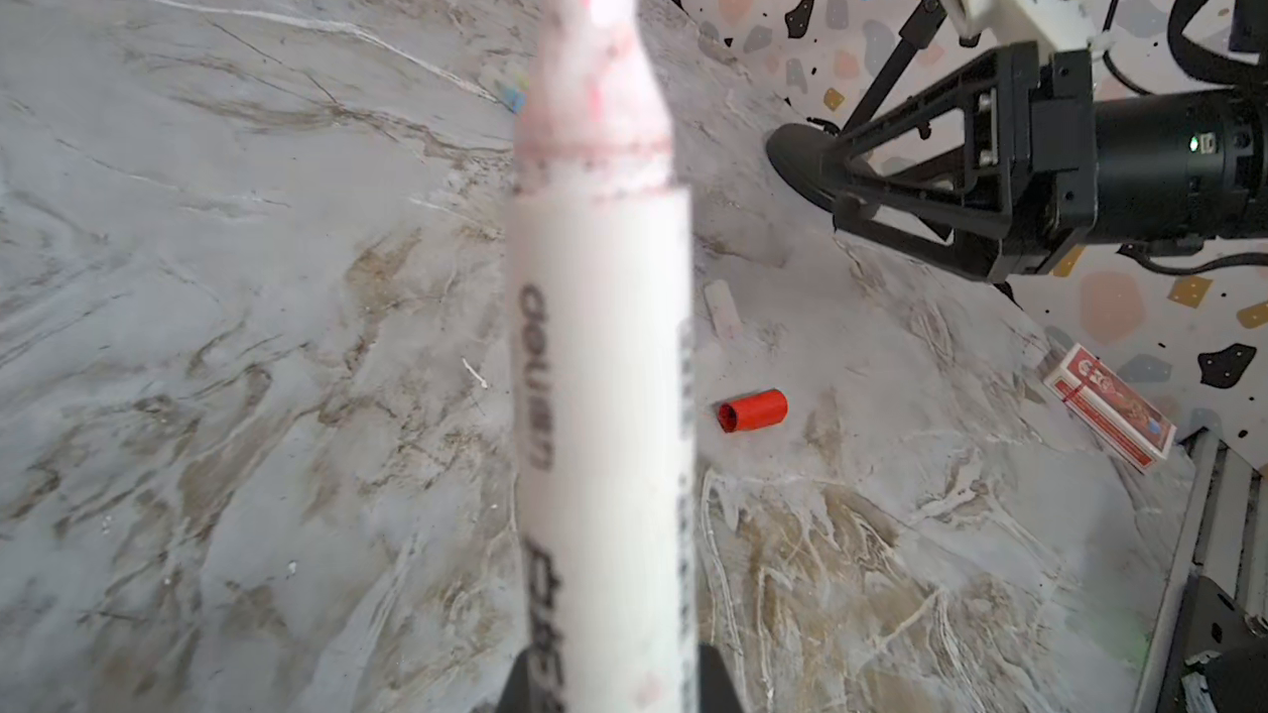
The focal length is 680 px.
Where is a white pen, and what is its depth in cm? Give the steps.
Pixel: (598, 214)
Endpoints: (513, 349), (689, 346)
Size in the image = sqrt((689 - 513)^2 + (349 - 346)^2) = 176 px
Actual size ≈ 1.3 cm
Distance = focal length * actual size / size in the image = 680 * 1.3 / 176 = 5.0 cm
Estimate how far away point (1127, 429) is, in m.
0.503
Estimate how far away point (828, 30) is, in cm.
73.0
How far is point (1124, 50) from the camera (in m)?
0.564
